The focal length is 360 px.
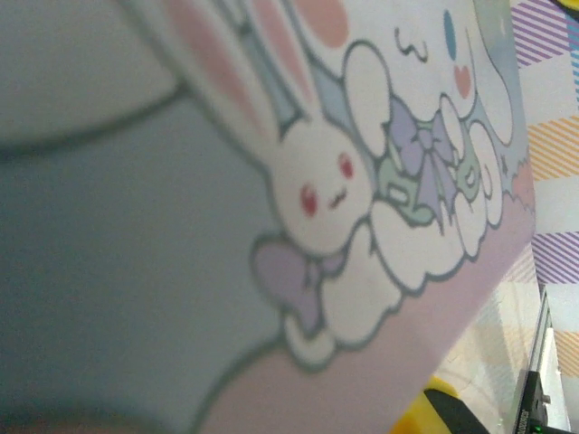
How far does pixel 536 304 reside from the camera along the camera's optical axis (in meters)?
0.511

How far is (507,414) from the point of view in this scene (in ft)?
1.105

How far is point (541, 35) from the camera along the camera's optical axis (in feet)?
1.657

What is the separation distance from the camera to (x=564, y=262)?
1.855 feet

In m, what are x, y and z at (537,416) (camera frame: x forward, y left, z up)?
(0.415, -0.299, -0.234)

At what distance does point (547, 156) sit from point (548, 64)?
0.439 feet

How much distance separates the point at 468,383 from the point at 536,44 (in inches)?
19.89

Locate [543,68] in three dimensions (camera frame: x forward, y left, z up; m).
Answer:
(0.514, -0.378, 0.219)

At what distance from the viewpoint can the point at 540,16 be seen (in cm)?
50.0

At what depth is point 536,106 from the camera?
0.531 meters

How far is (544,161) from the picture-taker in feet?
1.785

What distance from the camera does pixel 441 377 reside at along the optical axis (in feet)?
0.746

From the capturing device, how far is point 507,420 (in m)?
0.335

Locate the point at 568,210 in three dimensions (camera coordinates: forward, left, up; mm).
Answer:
(543, -439, 12)
